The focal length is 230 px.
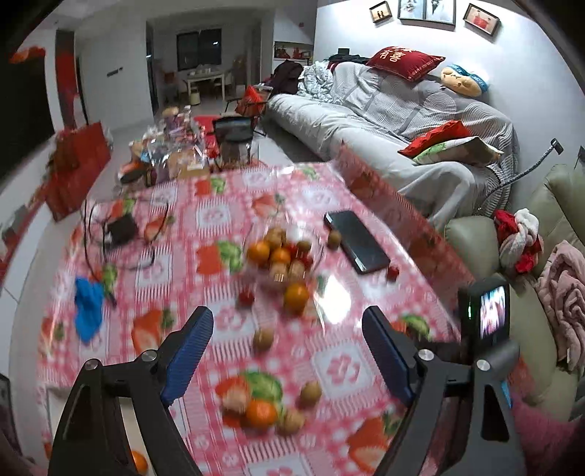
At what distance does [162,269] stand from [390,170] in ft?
3.316

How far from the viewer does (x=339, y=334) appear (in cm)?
29.4

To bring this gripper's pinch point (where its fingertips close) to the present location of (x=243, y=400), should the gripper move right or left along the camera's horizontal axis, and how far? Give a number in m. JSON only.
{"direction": "left", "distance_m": 0.048}

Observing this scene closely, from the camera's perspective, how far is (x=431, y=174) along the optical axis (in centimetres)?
69.8

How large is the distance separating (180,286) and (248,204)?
0.776 ft

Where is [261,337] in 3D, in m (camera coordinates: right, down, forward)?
(-0.031, 0.110, 0.266)

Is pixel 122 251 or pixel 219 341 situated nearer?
pixel 219 341

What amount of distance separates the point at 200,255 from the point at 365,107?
1894 mm

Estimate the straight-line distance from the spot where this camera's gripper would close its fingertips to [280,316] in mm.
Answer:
190

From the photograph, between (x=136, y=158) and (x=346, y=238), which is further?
(x=136, y=158)

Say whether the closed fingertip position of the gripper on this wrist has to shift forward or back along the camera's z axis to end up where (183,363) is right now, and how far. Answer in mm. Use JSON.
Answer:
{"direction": "back", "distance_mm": 56}

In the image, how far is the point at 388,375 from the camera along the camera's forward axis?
74 mm

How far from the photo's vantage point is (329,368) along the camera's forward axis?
0.260 meters

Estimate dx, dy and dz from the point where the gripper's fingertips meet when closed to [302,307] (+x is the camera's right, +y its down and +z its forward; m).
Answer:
(0.023, 0.046, 0.178)

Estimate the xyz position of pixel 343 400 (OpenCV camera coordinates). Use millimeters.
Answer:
(71, 188, 229)

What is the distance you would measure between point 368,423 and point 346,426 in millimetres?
29

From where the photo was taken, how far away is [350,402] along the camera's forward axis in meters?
0.226

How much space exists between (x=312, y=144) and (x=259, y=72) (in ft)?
12.779

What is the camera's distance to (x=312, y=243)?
37.2cm

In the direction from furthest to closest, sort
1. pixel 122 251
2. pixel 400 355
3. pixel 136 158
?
1. pixel 136 158
2. pixel 122 251
3. pixel 400 355

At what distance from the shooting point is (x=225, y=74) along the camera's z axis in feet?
12.866

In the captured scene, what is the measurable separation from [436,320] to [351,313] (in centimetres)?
15.8

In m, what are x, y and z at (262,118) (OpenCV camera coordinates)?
(-0.300, -1.638, 2.451)

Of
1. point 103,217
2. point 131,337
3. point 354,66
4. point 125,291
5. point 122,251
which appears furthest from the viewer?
point 354,66

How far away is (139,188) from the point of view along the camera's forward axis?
655mm

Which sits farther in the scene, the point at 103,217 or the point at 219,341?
the point at 103,217

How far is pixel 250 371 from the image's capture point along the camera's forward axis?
0.828ft
